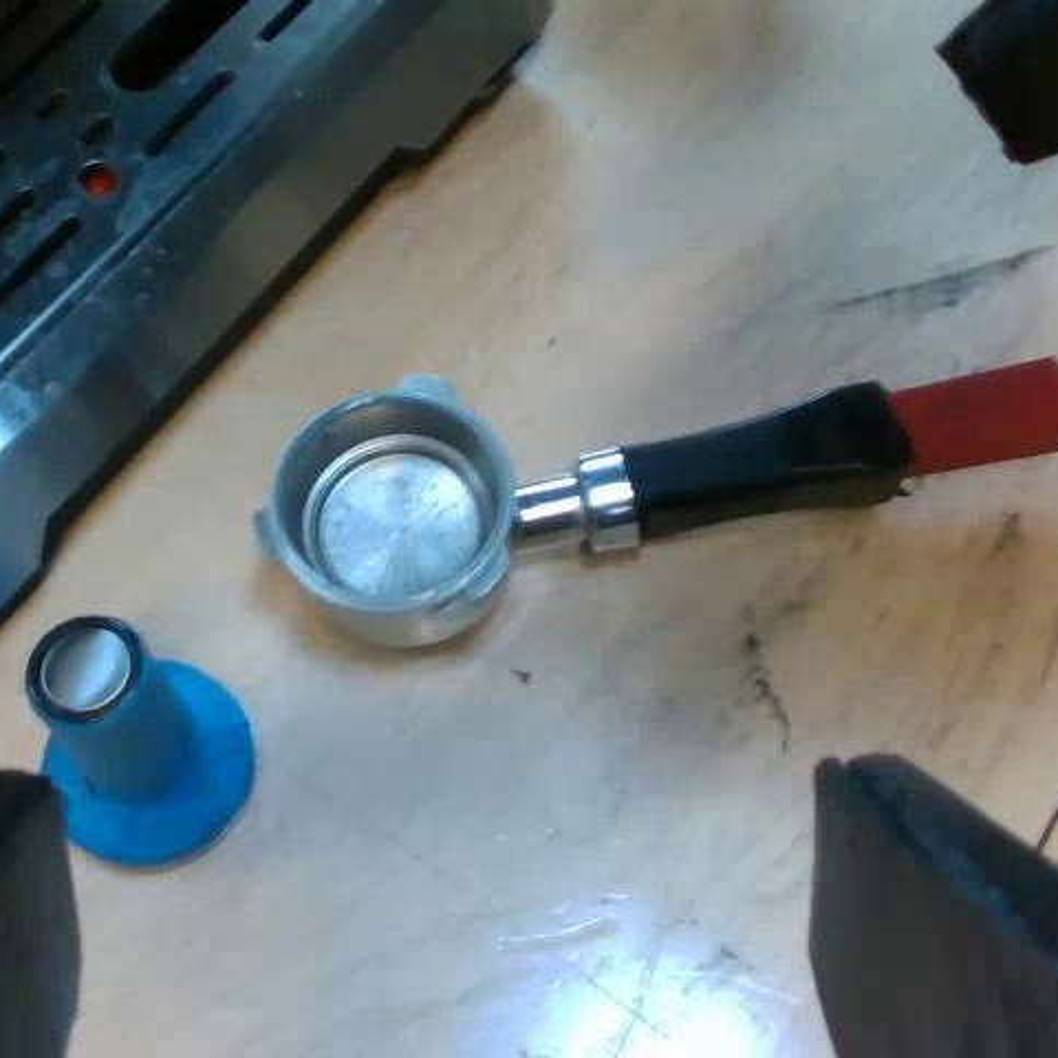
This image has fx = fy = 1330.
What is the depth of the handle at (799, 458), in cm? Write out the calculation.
True size ≈ 6.8 cm
Edges: (635, 496), (906, 435)
Size in pixels = √((906 − 635)² + (496 − 435)²) = 278 px
Depth = focal length × true size / size in pixels = 1330 × 6.8 / 278 = 32.5 cm
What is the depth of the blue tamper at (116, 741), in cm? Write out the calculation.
True size ≈ 4.9 cm
Edges: (44, 755), (245, 717)
Size in pixels = √((245 − 44)² + (755 − 717)²) = 205 px
Depth = focal length × true size / size in pixels = 1330 × 4.9 / 205 = 31.8 cm
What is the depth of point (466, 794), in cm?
32.7
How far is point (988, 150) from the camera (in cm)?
41.1
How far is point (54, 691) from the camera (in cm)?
26.8
